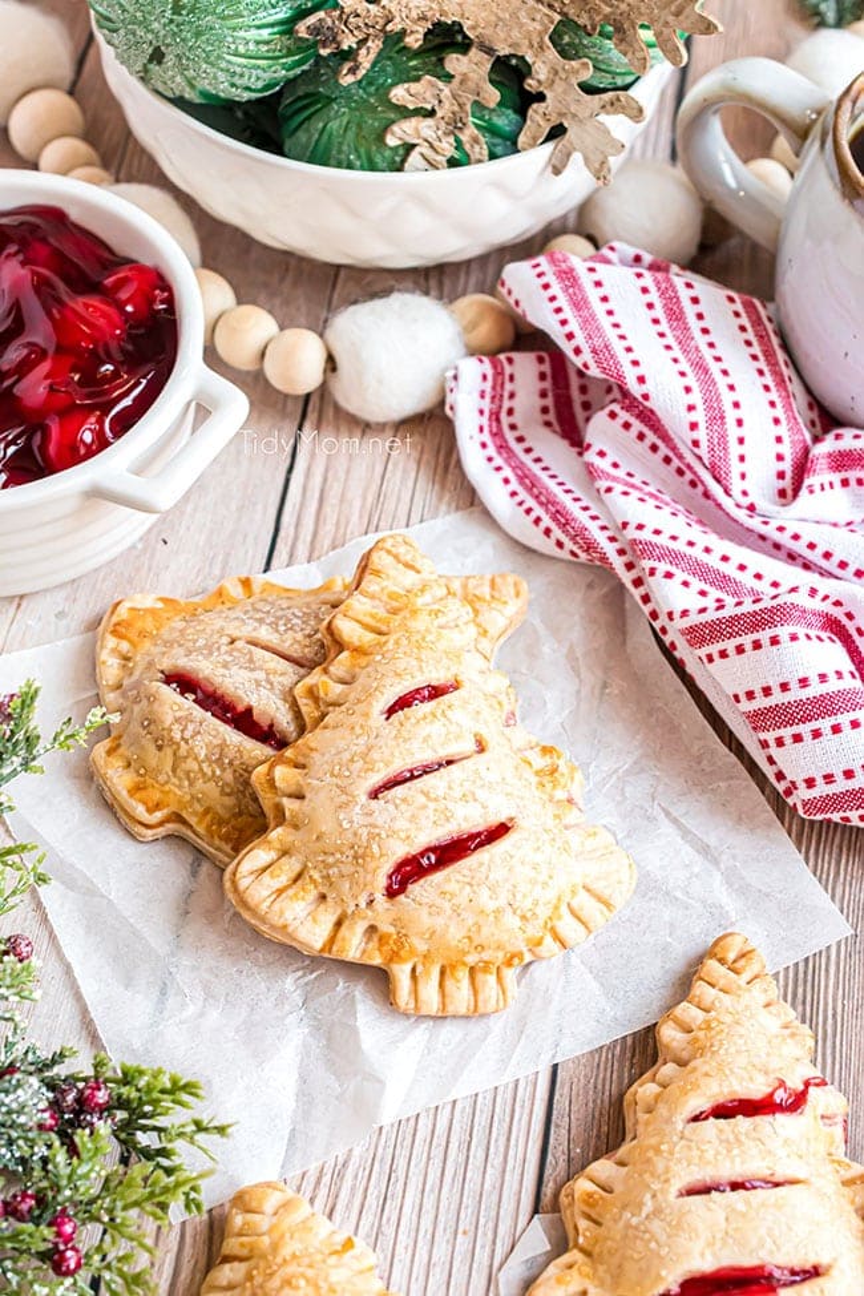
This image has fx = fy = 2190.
1. Using depth, how far is the white ball ornament located at <392, 355> from the christmas tree shaped hand pie located at <424, 803>?
[a] 0.296 m
[b] 0.138 m
b
2. If I'm looking through this camera, how far away is the christmas tree shaped hand pie located at <424, 803>?
[a] 0.515 m
[b] 1.308 m
[c] 0.323 m
[d] 0.820 m
a
3. For this image, determine the depth of the white ball ornament located at <392, 355>.
[a] 0.346 m
[b] 0.590 m
b
4. How far from the camera would you say point <739, 451> is?
[a] 0.379 m
[b] 0.892 m
[c] 0.247 m
[d] 0.581 m
d
5. Find the depth of point <117, 1>.
[a] 0.170 m
[b] 0.096 m
[c] 0.539 m
[d] 0.303 m
c
6. Tell me the distance from the viewpoint to the ramekin handle.
[a] 0.150 m
[b] 0.283 m
[c] 0.532 m
c
7. Guess how far point <705, 112> is from the lens.
[a] 1.001 m
[b] 0.597 m
b
